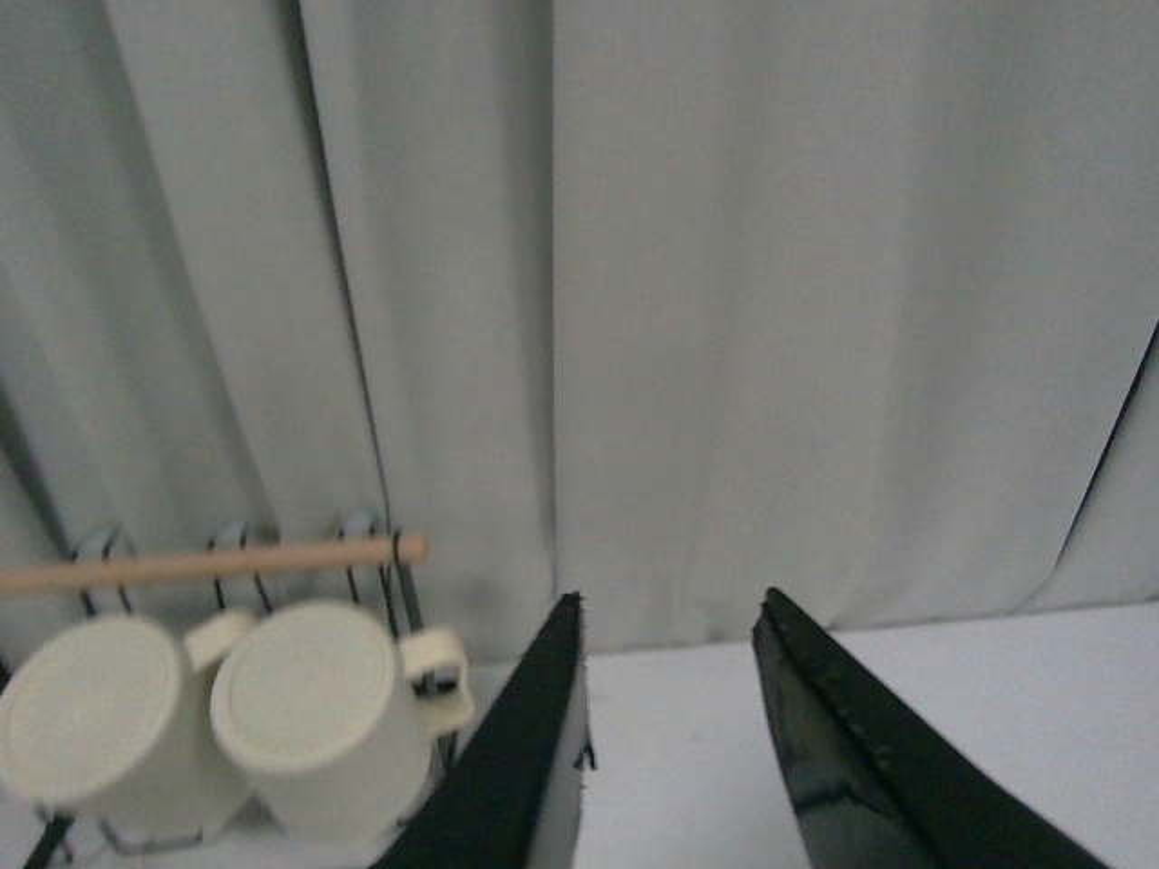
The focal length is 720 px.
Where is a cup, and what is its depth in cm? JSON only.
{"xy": [319, 716], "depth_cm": 27.0}
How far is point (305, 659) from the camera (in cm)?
29.1
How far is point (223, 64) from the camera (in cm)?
27.3
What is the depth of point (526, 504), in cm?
41.0
